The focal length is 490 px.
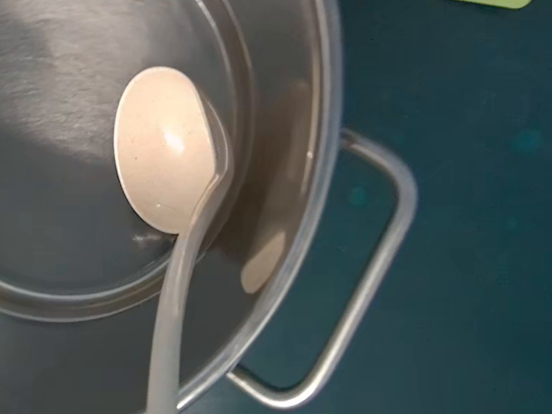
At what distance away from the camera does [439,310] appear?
0.392m

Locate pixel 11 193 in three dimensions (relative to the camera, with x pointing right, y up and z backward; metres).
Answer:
(-0.183, 0.010, -0.308)

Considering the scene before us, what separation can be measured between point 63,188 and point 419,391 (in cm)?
29.4

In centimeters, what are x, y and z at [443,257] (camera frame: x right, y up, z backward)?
(11.2, -3.4, -38.9)

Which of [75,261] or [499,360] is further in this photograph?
[499,360]

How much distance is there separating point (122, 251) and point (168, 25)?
0.148 metres

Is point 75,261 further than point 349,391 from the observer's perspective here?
No

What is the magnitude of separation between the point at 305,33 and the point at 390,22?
202 mm

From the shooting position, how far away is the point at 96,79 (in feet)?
1.042

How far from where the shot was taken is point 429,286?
389 millimetres

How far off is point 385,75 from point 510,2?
8.8 cm

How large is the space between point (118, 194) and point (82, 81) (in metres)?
0.077

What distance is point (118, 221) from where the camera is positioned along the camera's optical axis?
0.328 metres

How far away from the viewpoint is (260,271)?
0.656 feet

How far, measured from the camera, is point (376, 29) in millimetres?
363

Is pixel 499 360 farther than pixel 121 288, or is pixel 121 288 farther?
pixel 499 360

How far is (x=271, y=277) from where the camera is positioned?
0.616 feet

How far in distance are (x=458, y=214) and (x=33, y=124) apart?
0.998ft

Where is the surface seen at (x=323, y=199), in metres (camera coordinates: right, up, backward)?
(0.015, 0.003, -0.183)

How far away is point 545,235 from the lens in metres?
0.405

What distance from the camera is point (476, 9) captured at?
0.378 m
